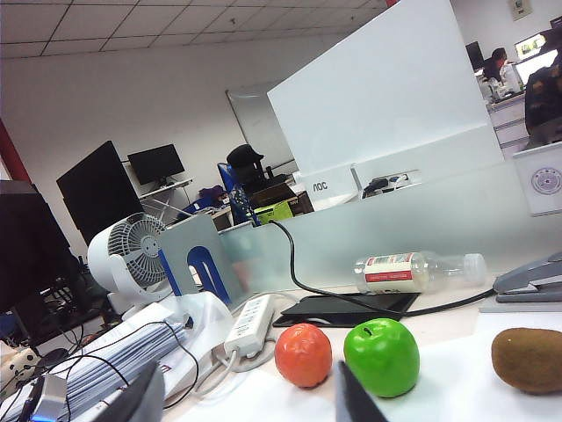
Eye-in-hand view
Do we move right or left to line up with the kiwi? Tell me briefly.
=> Right, as far as I can tell.
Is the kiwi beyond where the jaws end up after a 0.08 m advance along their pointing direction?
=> Yep.
